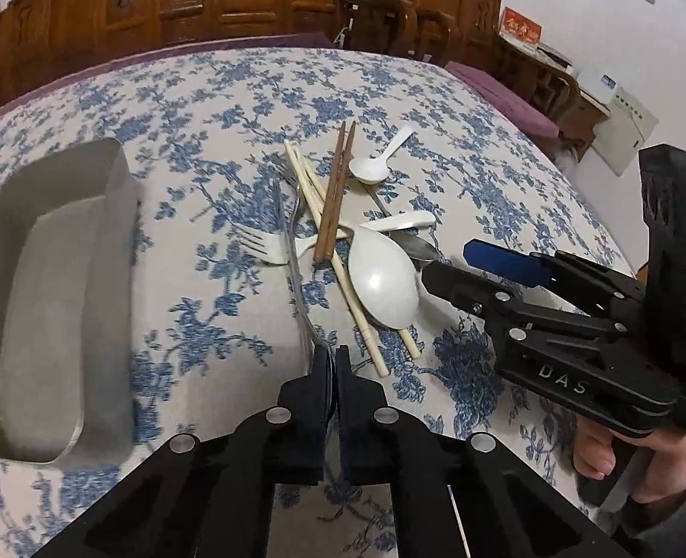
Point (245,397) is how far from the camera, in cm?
That's 14.3cm.
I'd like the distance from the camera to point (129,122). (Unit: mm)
256mm.
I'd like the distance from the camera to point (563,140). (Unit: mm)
1198mm or so.
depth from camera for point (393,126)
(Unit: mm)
325mm, roughly.
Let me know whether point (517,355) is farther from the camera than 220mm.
Nope
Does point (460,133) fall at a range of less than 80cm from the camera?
Yep
